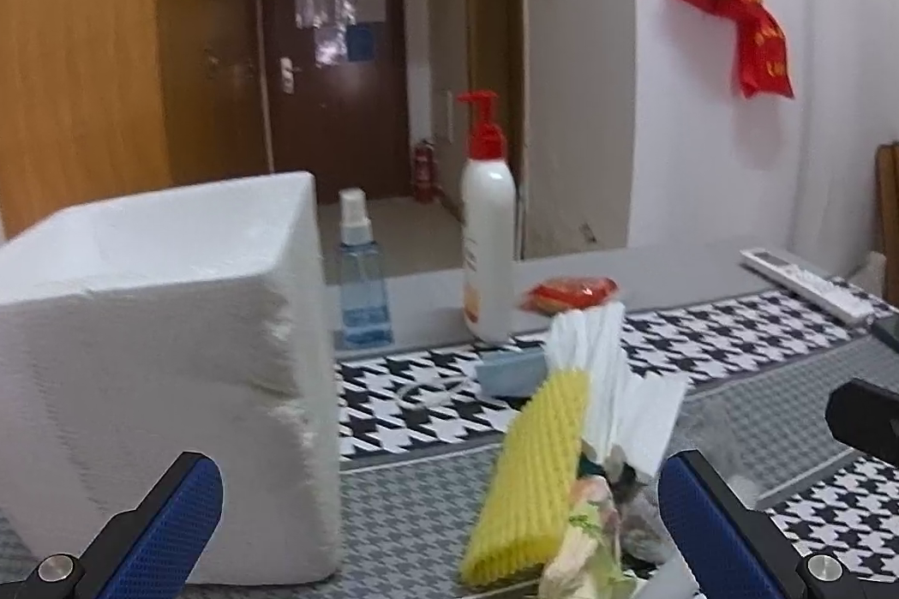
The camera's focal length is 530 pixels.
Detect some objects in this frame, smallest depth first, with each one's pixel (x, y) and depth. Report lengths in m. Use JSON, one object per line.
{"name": "yellow foam net", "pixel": [521, 524], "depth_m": 0.206}
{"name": "crumpled plastic wrapper", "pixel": [704, 426], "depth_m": 0.272}
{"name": "white folded paper", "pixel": [631, 417], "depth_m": 0.295}
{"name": "white pump bottle", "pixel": [488, 184], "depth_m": 0.385}
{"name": "white power strip", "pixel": [851, 309], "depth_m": 0.418}
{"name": "blue spray bottle", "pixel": [365, 313], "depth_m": 0.428}
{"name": "red plastic packet", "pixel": [553, 296], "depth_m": 0.471}
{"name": "red plastic packet", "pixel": [762, 51], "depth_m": 1.234}
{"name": "red fire extinguisher", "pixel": [423, 164], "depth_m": 3.727}

